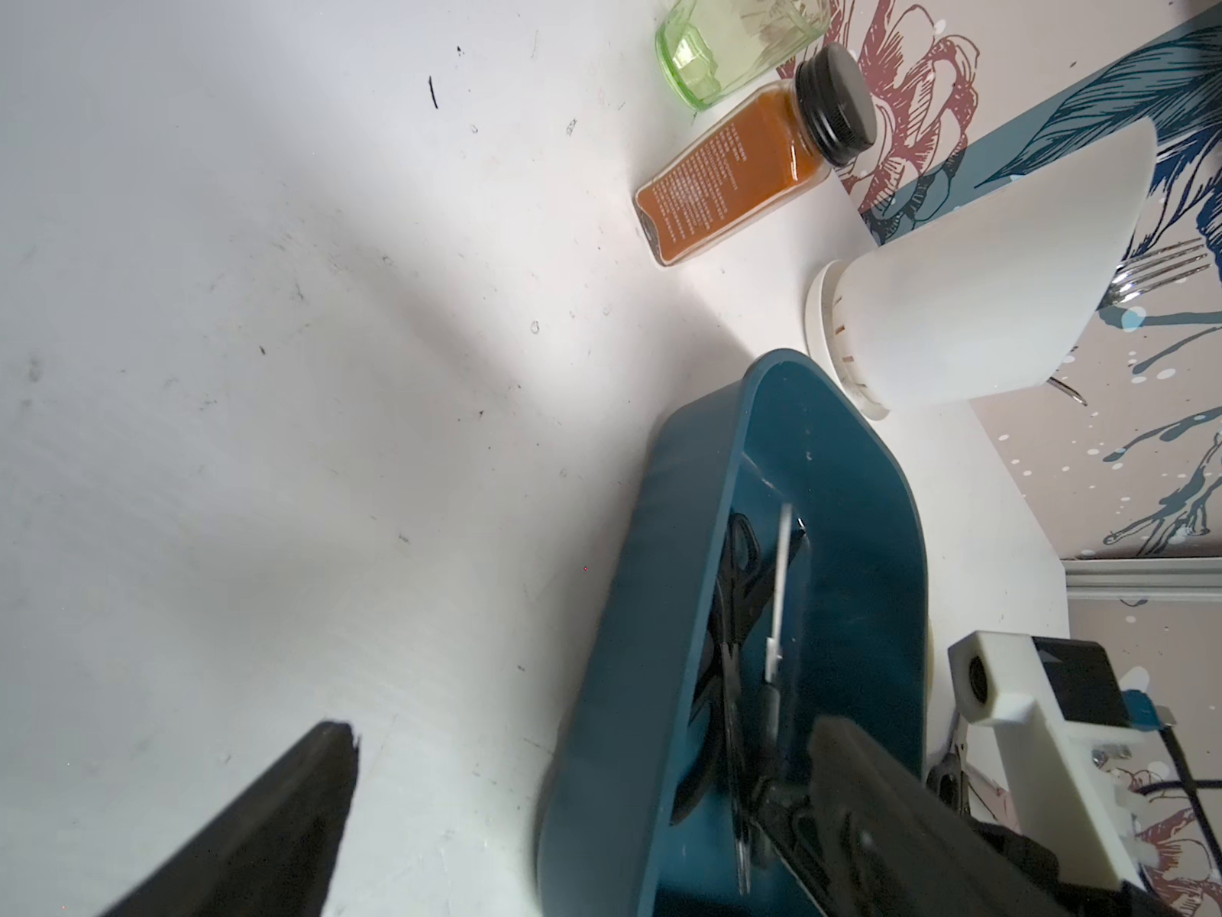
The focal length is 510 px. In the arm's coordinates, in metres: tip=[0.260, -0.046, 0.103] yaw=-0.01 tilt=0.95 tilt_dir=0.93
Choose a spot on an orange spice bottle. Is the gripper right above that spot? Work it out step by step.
Orange spice bottle: pixel (800, 128)
Going straight down, the gripper lands at: (403, 676)
Gap right in the picture ≈ 0.115 m
Gap up in the picture ≈ 0.199 m
Picture right, in the arm's axes = (cos(yaw), sin(yaw)) = (cos(-0.01), sin(-0.01)) = (1.000, -0.010)
Picture up, in the arm's axes = (-sin(yaw), cos(yaw)) = (0.010, 1.000)
Move = gap right × picture right + gap up × picture up = 0.115 × (1.000, -0.010) + 0.199 × (0.010, 1.000) = (0.117, 0.198) m
Goal = tip + move = (0.260, -0.046) + (0.117, 0.198) = (0.377, 0.152) m
Length of the move = √(0.117² + 0.198²) = 0.230 m
Lined up (within 0.02 m)? 0.230 ≥ 0.02, so no
